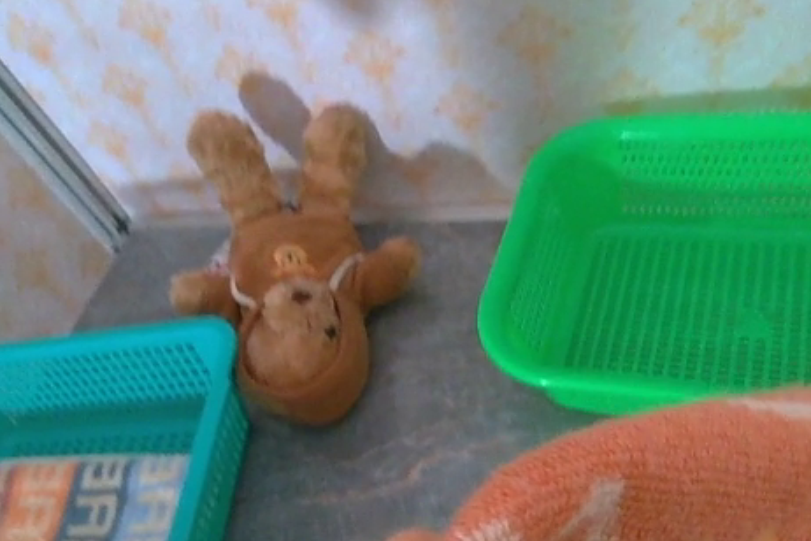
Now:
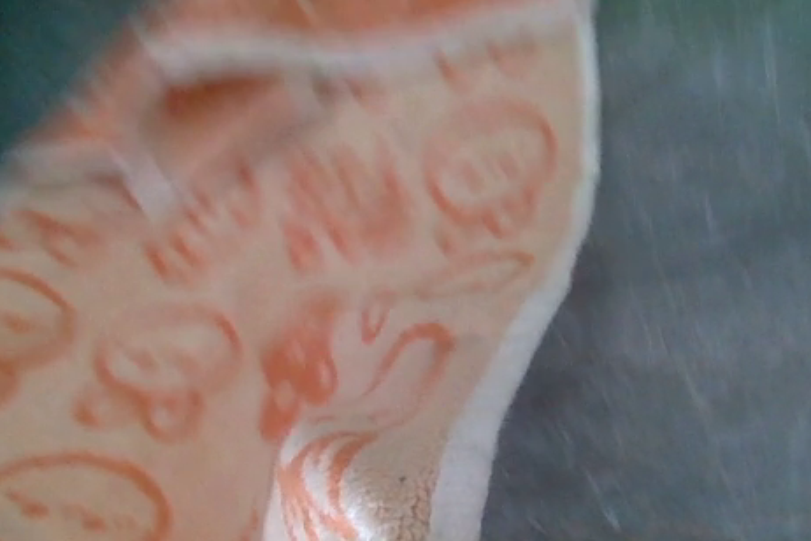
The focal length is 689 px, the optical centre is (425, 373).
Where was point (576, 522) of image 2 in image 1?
out of view
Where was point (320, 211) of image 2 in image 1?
out of view
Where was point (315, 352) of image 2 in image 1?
out of view
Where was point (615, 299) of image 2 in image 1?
out of view
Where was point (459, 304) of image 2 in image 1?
out of view
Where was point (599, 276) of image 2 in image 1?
out of view
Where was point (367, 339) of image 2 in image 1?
out of view
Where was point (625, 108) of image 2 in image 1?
out of view
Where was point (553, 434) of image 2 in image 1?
out of view
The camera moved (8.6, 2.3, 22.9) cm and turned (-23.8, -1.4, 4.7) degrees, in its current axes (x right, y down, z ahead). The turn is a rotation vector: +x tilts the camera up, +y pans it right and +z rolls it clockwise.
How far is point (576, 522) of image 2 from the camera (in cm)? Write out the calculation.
In image 1: out of view, so can't triangulate
Estimated depth ≈ 22.7 cm
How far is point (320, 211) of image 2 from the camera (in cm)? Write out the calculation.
In image 1: out of view, so can't triangulate
Estimated depth ≈ 26.6 cm
